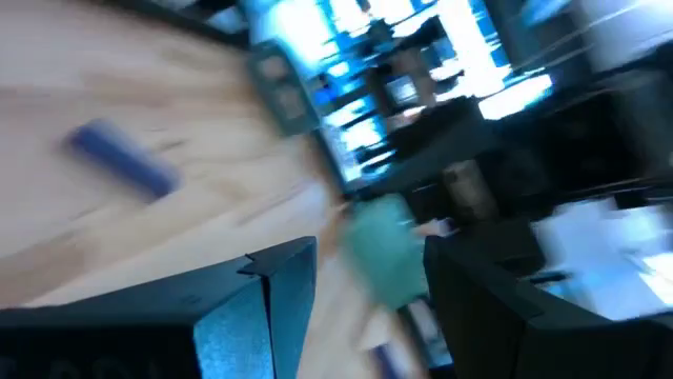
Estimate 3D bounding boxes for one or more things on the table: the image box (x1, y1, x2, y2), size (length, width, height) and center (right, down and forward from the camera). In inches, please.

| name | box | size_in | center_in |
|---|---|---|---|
| blue block | [69, 120, 179, 198] | [2.8, 1.7, 1.0] | [-6.4, -0.8, 10.4] |

